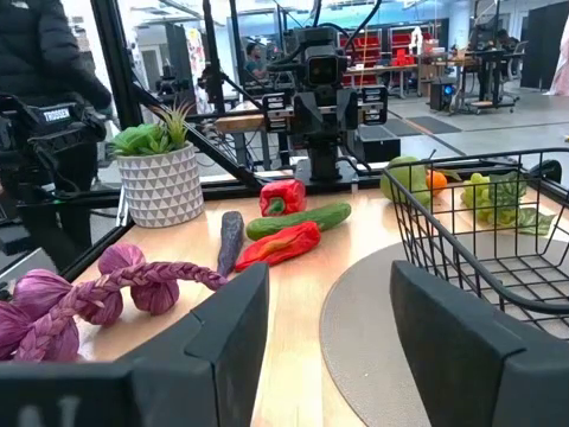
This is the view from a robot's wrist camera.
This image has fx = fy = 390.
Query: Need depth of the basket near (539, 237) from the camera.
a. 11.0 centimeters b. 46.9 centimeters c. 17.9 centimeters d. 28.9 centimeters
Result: b
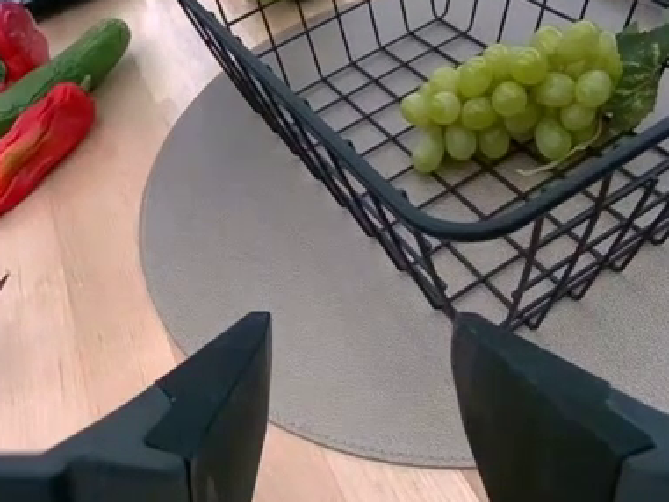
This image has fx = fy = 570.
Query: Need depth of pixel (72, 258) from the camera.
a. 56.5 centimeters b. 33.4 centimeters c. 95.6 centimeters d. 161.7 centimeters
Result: b
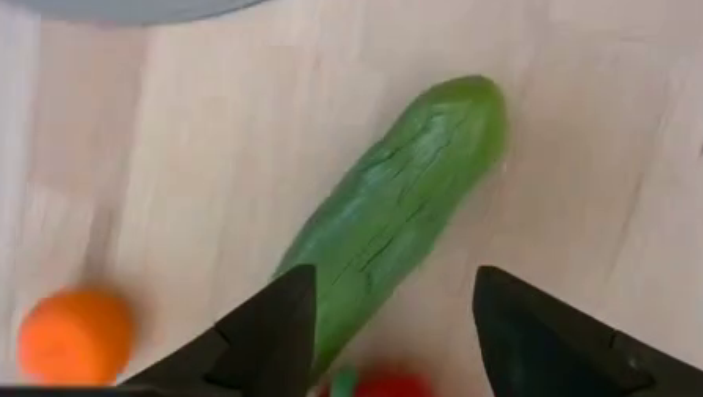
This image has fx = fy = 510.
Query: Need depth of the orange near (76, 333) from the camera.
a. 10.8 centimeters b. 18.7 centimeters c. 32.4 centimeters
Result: b
